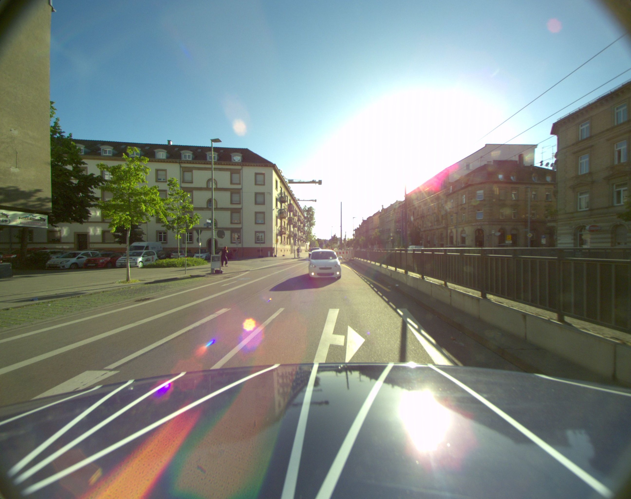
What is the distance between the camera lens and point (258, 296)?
324 inches

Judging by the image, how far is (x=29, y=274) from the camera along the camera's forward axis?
45.9 ft

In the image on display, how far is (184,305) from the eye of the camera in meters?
7.36

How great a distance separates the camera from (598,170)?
72.7 ft

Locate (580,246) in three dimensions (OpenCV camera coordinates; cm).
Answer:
(2907, -63, 2443)

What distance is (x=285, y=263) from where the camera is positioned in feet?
79.4

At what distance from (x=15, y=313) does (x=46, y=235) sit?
40.8 m

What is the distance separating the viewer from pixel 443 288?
5779 millimetres

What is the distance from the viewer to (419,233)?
55504mm

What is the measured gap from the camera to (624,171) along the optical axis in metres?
20.2

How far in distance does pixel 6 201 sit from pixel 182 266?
9290 millimetres

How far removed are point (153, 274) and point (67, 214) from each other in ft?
39.5

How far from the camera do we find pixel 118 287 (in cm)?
1006

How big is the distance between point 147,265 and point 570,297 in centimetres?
2422

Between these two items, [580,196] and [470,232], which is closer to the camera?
[580,196]

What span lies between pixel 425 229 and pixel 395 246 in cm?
1610

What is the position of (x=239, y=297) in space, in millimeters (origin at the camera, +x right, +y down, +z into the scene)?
(-2864, 1680, 8174)

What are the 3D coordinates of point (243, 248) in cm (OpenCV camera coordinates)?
(-1183, -62, 3588)

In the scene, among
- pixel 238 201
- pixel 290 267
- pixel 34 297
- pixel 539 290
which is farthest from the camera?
pixel 238 201

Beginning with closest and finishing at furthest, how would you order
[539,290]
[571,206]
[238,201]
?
1. [539,290]
2. [571,206]
3. [238,201]

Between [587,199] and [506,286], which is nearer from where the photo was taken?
[506,286]

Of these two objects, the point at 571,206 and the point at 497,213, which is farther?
the point at 497,213

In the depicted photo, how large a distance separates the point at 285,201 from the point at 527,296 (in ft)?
143
